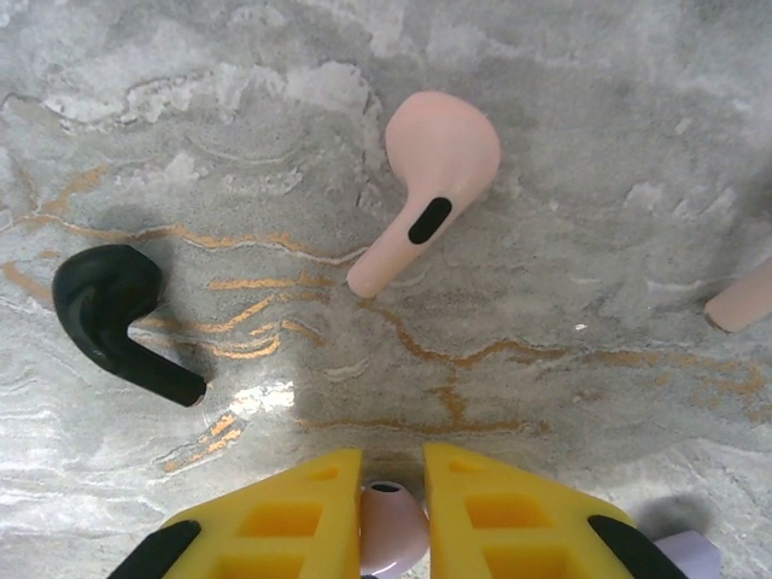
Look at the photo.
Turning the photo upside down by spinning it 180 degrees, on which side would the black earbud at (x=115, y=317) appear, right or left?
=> right
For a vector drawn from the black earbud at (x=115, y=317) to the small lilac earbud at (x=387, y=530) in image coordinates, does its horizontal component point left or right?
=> right
